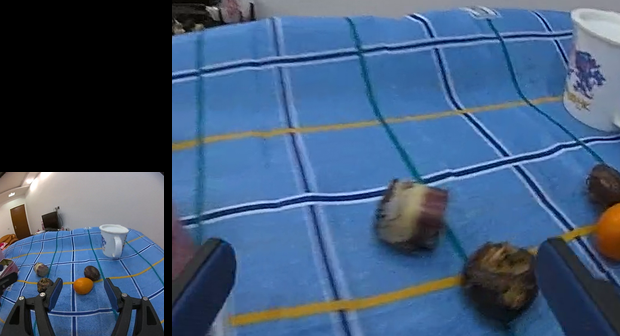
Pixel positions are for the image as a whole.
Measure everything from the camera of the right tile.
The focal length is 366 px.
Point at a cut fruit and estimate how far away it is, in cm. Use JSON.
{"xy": [411, 215], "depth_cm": 19.2}
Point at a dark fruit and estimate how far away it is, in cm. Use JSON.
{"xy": [607, 184], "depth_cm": 21.5}
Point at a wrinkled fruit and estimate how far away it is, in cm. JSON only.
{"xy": [500, 281], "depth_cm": 16.2}
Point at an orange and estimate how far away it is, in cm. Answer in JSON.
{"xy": [617, 239], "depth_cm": 18.2}
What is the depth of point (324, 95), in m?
0.32
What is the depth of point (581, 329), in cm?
7.4
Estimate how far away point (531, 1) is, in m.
1.11
